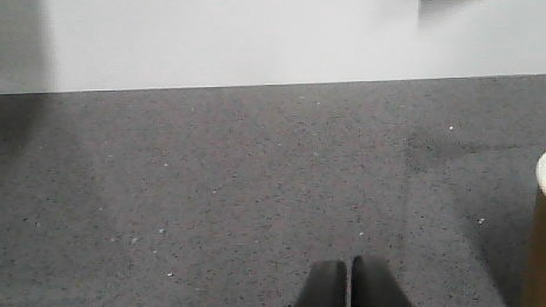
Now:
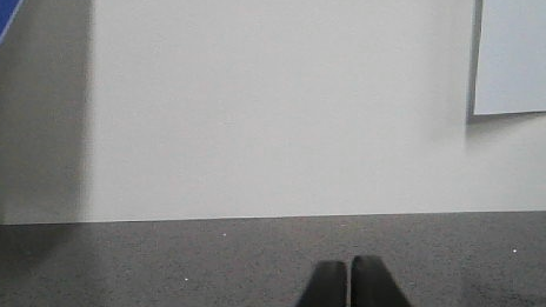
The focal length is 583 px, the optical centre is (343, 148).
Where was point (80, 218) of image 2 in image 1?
[49, 88]
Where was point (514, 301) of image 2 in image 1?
[445, 186]
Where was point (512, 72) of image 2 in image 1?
out of view
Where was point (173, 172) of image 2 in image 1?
[135, 44]
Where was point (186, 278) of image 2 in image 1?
[165, 163]
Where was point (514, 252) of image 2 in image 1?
[451, 130]
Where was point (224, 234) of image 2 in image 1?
[192, 110]
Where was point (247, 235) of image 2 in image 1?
[214, 111]
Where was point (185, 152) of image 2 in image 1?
[145, 25]
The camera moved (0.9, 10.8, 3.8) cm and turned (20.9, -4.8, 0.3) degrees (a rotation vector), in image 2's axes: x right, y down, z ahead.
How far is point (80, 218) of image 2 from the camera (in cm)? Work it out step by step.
In image 1: (49, 88)
Lens distortion: small
Without the rotation = (49, 88) rotated by (-20.9, 4.8, -0.3) degrees = (101, 304)
Shift in y = 304 - 218 = 86 px
Pixels from centre = 304 - 148 = 156 px
Depth = (focal length * move down - pixels from centre * move ahead) / shift = (583 * 10.8 - 156 * 3.8) / 86 = (6296.4 - 592.8) / 86 = 5703.6 / 86 = 66.3 cm
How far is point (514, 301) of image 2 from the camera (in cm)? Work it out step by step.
In image 1: (445, 186)
Lens distortion: small
Without the rotation = (445, 186) rotated by (-20.9, 4.8, -0.3) degrees = (510, 418)
Shift in y = 418 - 301 = 117 px
Pixels from centre = 418 - 148 = 270 px
Depth = (focal length * move down - pixels from centre * move ahead) / shift = (583 * 10.8 - 270 * 3.8) / 117 = (6296.4 - 1026) / 117 = 5270.4 / 117 = 45.0 cm
